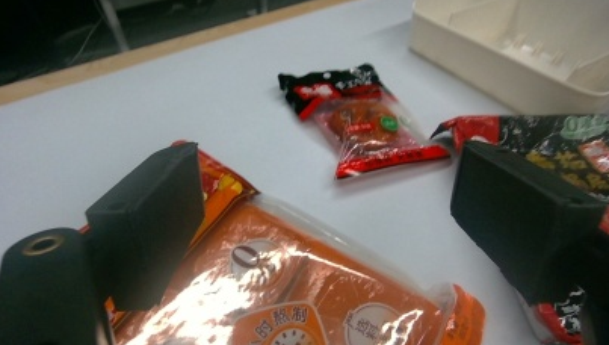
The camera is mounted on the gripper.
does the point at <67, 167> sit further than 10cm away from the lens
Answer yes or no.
Yes.
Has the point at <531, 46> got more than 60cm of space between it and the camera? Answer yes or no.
No.
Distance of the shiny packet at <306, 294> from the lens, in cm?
19.0cm.
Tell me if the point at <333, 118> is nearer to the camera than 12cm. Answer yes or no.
No.
